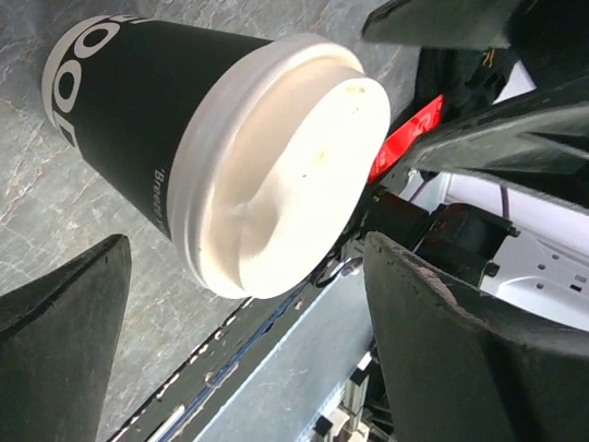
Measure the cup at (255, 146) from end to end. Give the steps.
True size: about 11.3 cm
Endpoints: (135, 16), (338, 235)
Apparent size = sqrt((338 - 135)^2 + (235 - 16)^2) = 299 px
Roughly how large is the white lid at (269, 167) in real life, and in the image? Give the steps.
True size: about 8.0 cm
Endpoints: (210, 288), (332, 43)
Apparent size = sqrt((332 - 210)^2 + (288 - 43)^2) = 274 px
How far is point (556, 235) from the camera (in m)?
0.72
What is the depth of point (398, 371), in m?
0.11
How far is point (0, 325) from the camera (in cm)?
7.8
